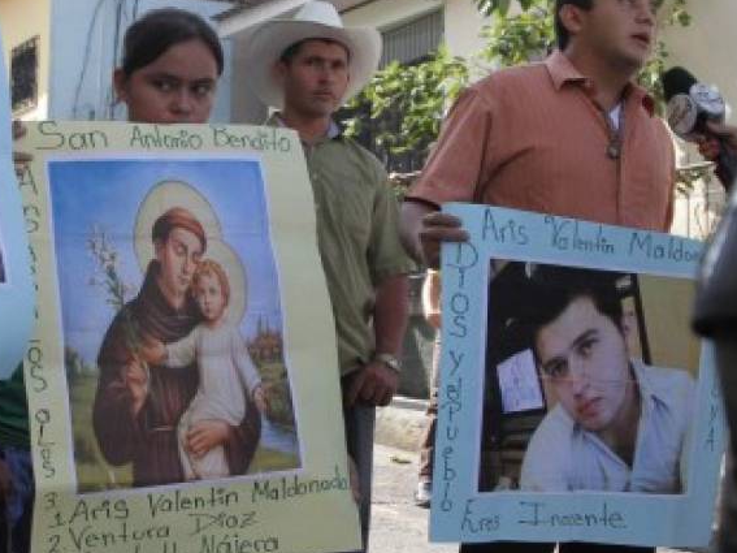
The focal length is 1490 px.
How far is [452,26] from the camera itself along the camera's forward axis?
14.6 m

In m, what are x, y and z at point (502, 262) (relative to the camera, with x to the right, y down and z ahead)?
(0.29, -0.03, 3.29)

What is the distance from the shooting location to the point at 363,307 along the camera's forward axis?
13.7 ft

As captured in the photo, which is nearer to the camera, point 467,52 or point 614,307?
point 614,307

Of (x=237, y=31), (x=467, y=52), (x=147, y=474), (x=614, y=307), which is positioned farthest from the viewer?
(x=237, y=31)

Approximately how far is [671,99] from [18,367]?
1.59 m

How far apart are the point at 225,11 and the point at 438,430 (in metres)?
16.7

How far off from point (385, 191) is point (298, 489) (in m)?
1.44

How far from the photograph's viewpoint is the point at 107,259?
117 inches

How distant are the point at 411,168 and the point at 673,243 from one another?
12.0 m

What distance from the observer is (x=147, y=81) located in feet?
10.5

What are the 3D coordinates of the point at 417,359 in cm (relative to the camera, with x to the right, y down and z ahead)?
(44, 74, 1345)

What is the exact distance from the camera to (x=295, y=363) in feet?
10.3

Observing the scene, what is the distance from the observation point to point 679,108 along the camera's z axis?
3.42 meters

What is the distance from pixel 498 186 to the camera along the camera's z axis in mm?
3527

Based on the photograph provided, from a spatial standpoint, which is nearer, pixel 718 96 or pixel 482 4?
pixel 718 96

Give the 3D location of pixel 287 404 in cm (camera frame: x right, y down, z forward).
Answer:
(-17, 26, 312)

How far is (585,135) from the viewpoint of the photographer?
3510mm

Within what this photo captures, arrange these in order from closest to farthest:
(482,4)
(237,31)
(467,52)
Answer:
(482,4), (467,52), (237,31)

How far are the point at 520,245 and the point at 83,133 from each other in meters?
0.98

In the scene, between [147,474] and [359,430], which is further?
[359,430]

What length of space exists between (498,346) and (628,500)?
47 cm

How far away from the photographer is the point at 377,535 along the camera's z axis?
7.44m
